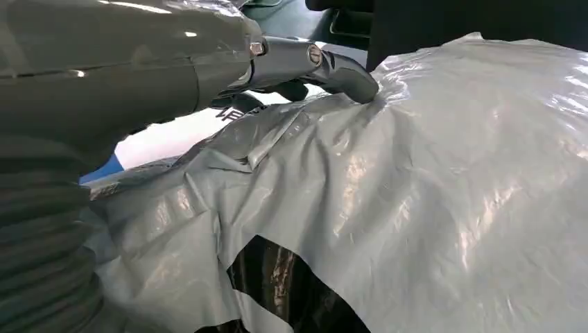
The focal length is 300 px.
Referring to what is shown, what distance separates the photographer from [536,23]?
17.9cm

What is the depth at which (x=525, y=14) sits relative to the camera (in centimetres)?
17.9
